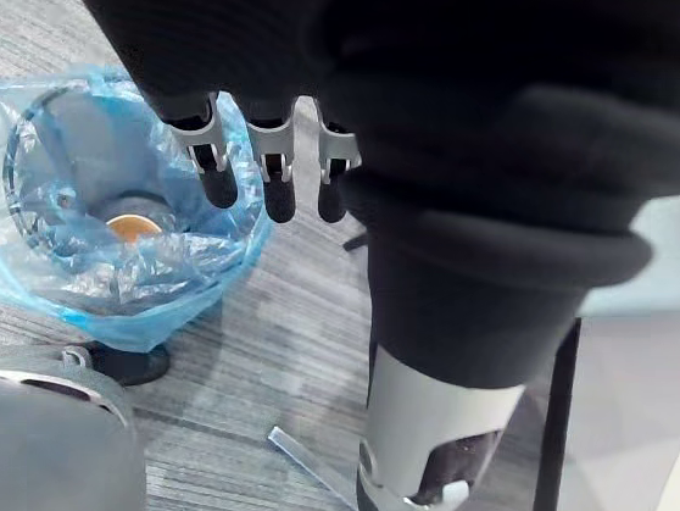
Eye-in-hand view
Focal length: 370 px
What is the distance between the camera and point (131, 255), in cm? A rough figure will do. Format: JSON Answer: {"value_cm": 30}
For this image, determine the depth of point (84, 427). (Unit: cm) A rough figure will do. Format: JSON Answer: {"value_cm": 20}
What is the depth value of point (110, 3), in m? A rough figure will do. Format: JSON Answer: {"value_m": 0.06}
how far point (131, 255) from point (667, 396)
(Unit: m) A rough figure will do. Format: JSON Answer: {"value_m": 0.96}
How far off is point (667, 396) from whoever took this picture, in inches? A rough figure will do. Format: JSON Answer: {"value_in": 28}
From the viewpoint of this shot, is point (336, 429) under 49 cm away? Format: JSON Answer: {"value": false}
